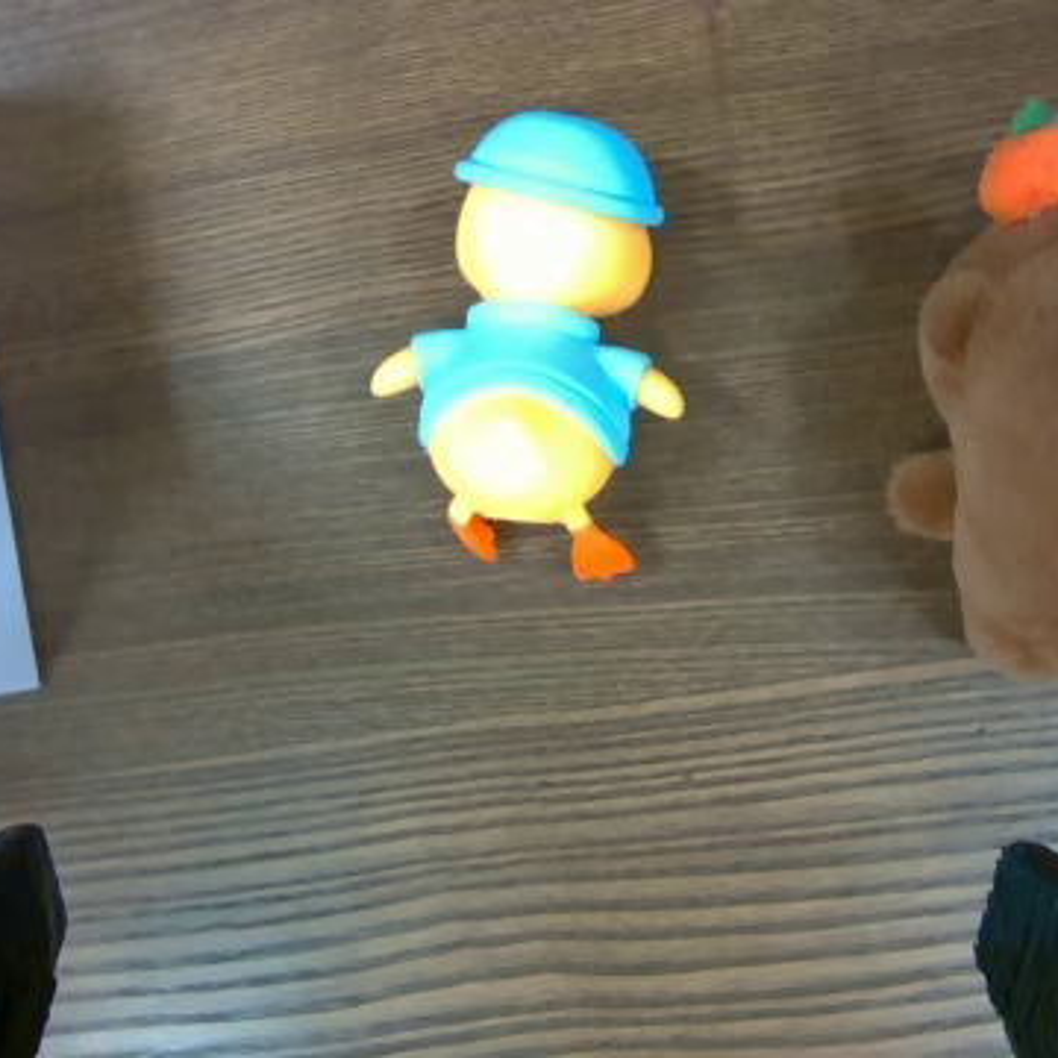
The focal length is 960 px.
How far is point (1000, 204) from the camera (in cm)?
22.2
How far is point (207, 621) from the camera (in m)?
0.279
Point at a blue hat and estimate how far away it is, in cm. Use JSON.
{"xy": [551, 157], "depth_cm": 22.9}
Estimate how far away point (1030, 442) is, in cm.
19.5
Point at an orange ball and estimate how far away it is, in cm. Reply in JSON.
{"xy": [1038, 166], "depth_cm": 21.3}
